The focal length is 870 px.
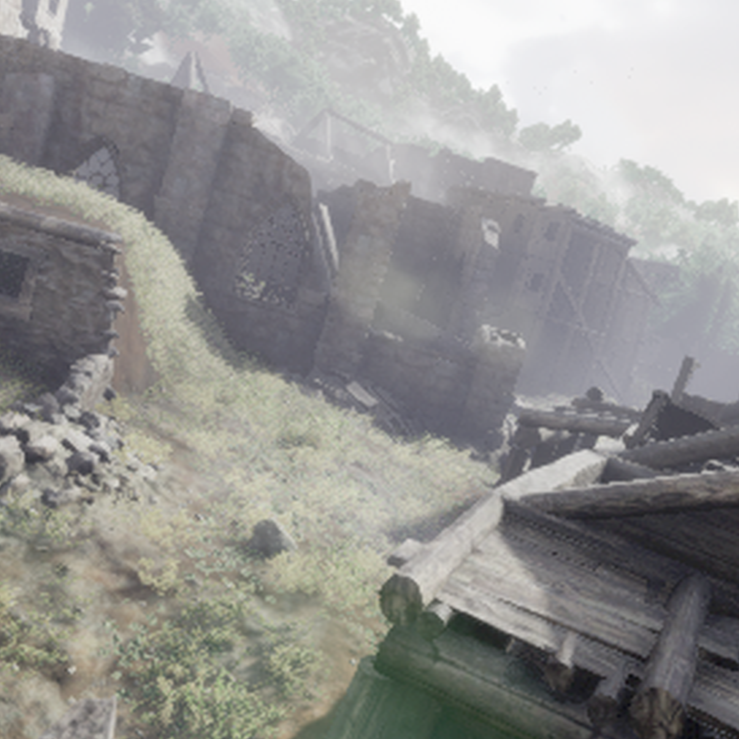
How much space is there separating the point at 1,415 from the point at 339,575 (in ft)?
20.8

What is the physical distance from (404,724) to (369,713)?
2.12 metres

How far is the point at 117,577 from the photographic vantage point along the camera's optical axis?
1193cm

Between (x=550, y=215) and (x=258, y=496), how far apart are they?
34133 millimetres

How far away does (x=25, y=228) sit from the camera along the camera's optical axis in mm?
16559

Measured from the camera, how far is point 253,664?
36.5 feet

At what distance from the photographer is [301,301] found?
2540cm

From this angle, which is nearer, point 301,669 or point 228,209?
point 301,669

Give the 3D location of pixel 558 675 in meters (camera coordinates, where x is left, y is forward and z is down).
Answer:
(-1.54, 6.90, 2.48)

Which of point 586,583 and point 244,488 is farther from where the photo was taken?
point 244,488

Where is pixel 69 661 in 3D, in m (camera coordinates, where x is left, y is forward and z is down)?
(3.58, 10.36, 3.51)

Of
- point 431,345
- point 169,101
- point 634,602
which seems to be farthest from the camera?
point 431,345

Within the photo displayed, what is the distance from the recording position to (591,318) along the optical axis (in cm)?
5159

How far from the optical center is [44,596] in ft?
36.8

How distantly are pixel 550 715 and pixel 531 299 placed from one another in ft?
135

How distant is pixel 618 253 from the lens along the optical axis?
51.3m

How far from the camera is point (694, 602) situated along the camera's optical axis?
792 cm

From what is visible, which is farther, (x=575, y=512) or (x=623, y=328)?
(x=623, y=328)

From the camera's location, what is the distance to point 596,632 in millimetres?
7370

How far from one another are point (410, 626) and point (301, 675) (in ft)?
13.4

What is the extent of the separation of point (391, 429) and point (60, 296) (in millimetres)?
9803

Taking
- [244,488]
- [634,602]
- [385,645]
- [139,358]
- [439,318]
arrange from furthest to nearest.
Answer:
1. [439,318]
2. [139,358]
3. [244,488]
4. [634,602]
5. [385,645]

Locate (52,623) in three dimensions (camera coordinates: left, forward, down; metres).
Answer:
(3.94, 10.84, 3.20)
